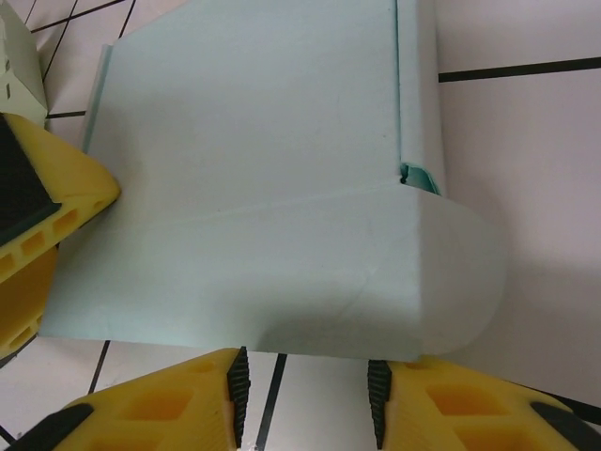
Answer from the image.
Q1. Pick the farther one: pixel (69, 208) or pixel (199, 402).
A1. pixel (69, 208)

Q2. Quick one: pixel (35, 117) nearer the lens than pixel (60, 311)? Return a boolean.
A2. false

Q3. Compute the depth of pixel (550, 76) in camera coordinates. Use centimetres.
A3. 12

Q4. What distance separates pixel (165, 257) from the camera? Use centimetres.
A4. 12

Q5. How far does pixel (28, 181) lie from the point of view of this shot? Use centimetres.
A5. 11

